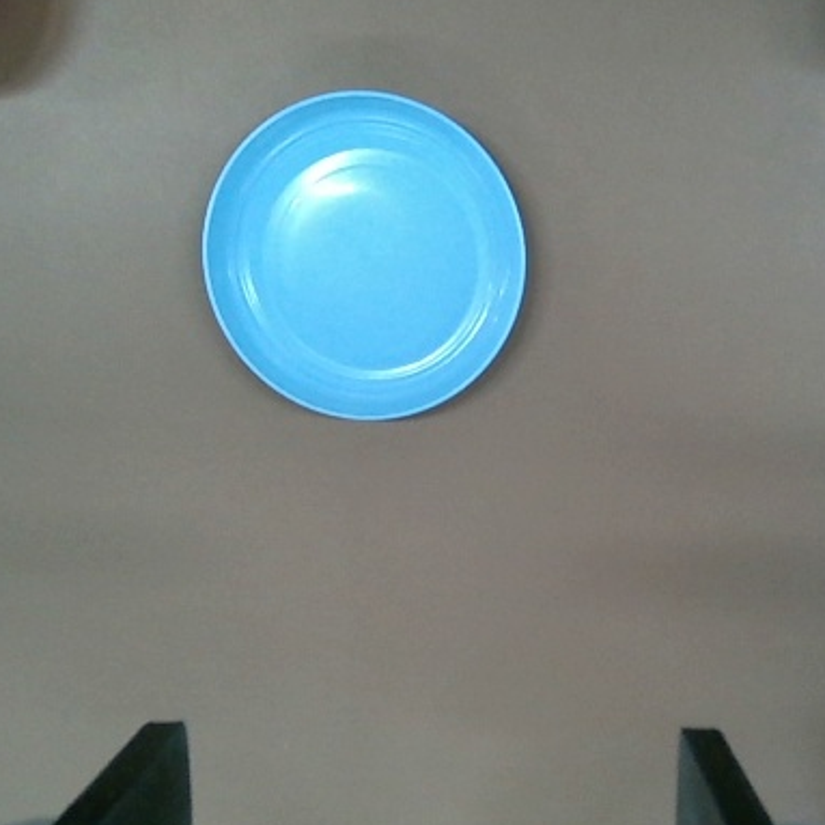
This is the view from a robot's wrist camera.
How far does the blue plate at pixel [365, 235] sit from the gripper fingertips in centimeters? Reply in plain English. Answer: The blue plate lies roughly 41.5cm from the fingertips.
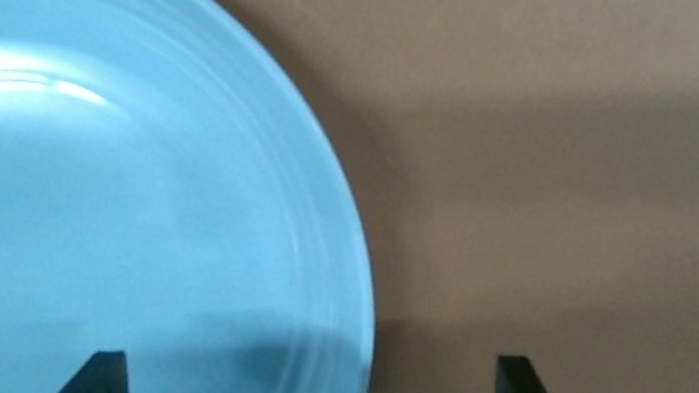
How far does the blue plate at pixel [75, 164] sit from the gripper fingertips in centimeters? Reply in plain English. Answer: The blue plate lies roughly 8.4cm from the fingertips.
